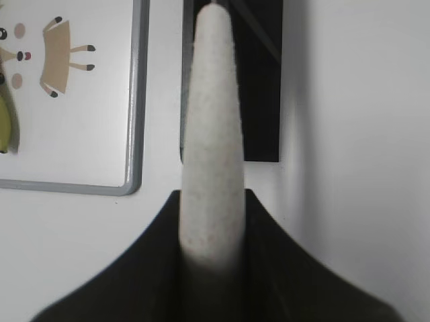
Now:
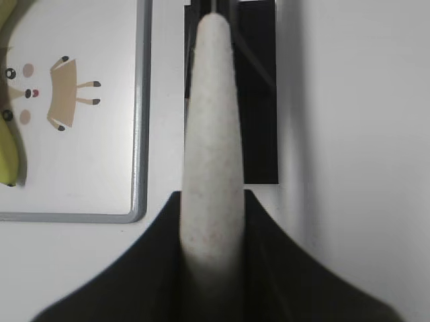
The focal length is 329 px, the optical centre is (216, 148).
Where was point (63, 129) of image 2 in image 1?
[56, 95]
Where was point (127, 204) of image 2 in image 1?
[121, 176]
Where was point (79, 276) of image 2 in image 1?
[73, 245]
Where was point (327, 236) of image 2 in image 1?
[326, 219]
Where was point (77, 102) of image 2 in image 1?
[71, 68]
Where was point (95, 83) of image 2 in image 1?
[89, 47]
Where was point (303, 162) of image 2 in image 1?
[306, 141]
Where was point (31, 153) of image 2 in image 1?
[23, 120]
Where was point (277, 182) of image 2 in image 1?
[277, 160]
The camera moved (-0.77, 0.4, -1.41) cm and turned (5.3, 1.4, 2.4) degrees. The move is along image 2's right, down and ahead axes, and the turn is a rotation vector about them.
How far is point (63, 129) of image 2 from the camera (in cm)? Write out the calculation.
Same point in image 1: (56, 95)
Lens distortion: small
With the camera's turn undone = (56, 95) rotated by (-5.3, -1.4, -2.4) degrees = (46, 132)
Disparity in x = 46 - 63 = -17 px
Pixels from centre = 46 - 216 = -170 px
Depth = (focal length * move right - pixels from centre * move ahead) / disparity = (329 * (-0.77) - (-170) * (-1.41)) / (-17) = (-253.33 - 239.7) / (-17) = -493.03 / (-17) = 29.0 cm
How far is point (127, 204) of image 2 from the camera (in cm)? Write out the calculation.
Same point in image 1: (121, 176)
Lens distortion: small
With the camera's turn undone = (121, 176) rotated by (-5.3, -1.4, -2.4) degrees = (113, 212)
Disparity in x = 113 - 127 = -14 px
Pixels from centre = 113 - 216 = -103 px
Depth = (focal length * move right - pixels from centre * move ahead) / disparity = (329 * (-0.77) - (-103) * (-1.41)) / (-14) = (-253.33 - 145.23) / (-14) = -398.56 / (-14) = 28.5 cm
